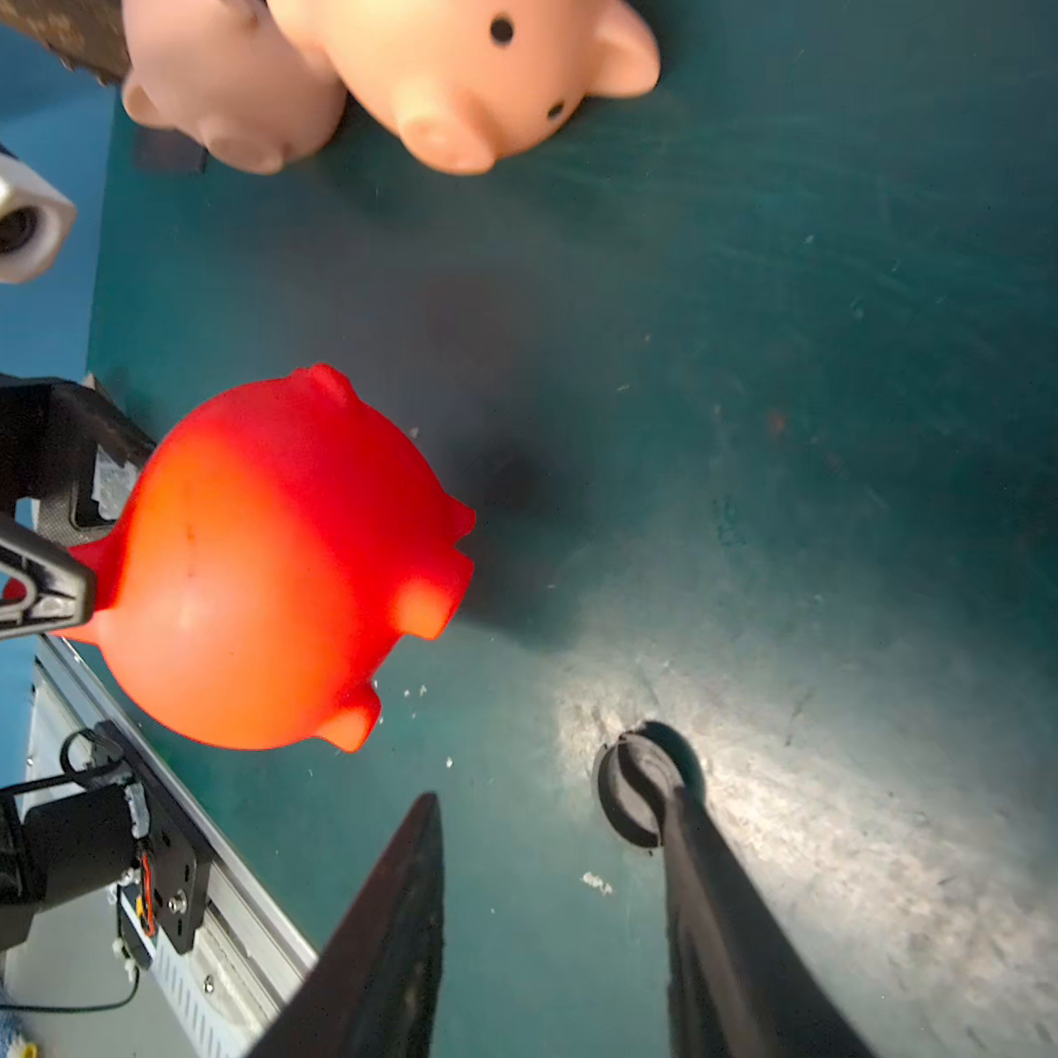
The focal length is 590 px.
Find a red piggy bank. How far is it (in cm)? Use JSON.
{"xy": [278, 556], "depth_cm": 15.9}
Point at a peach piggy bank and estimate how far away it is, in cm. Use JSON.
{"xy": [472, 75], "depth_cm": 19.1}
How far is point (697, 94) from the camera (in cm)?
20.5
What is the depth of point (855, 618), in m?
0.17
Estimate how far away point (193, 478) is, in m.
0.16
